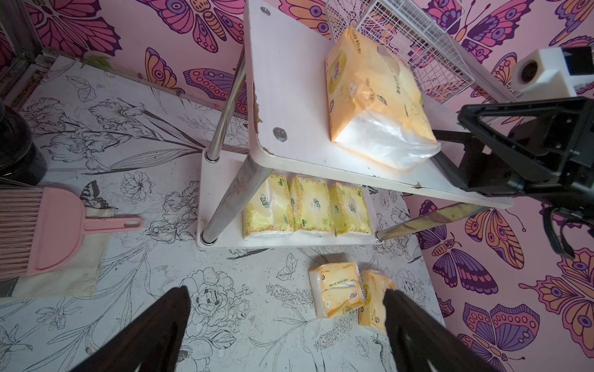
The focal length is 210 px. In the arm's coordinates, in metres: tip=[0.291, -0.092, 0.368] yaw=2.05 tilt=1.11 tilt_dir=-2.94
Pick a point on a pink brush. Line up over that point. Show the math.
Pink brush: at (47, 231)
Where the gripper would land: (188, 318)
Offset right in the picture ≈ -0.223 m
Offset up in the picture ≈ 0.101 m
Picture right, in the arm's axes = (cos(yaw), sin(yaw)) = (cos(2.05), sin(2.05)) = (-0.461, 0.887)
Picture up, in the arm's axes = (-sin(yaw), cos(yaw)) = (-0.887, -0.461)
Move = offset right × picture right + offset up × picture up = -0.223 × (-0.461, 0.887) + 0.101 × (-0.887, -0.461) = (0.013, -0.244) m
New position = tip + move = (0.291, -0.092) + (0.013, -0.244) = (0.304, -0.336) m
Length of the move = √(0.013² + (-0.244)²) = 0.244 m
Already lined up (within 0.02 m)? 0.244 ≥ 0.02, so no
